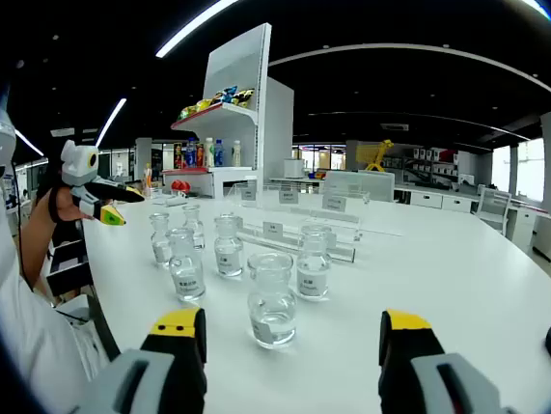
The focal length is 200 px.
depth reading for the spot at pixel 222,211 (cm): 77
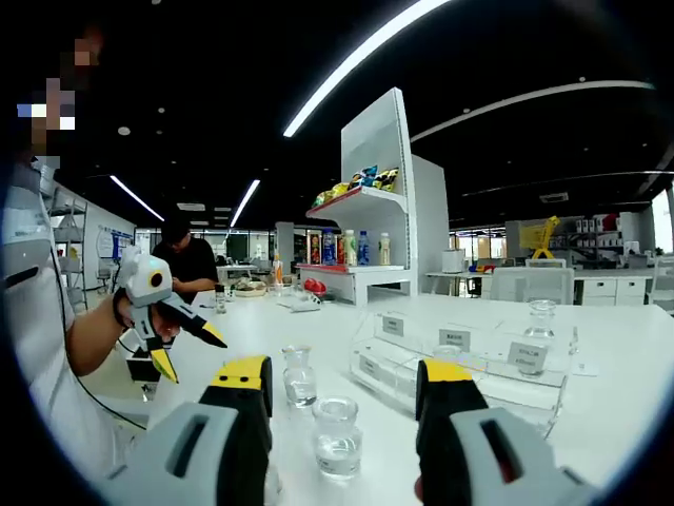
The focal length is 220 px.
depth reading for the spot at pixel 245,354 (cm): 42
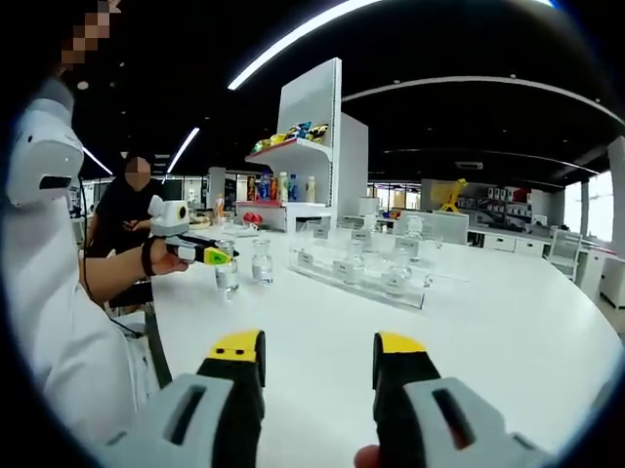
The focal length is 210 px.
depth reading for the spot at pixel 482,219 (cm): 413
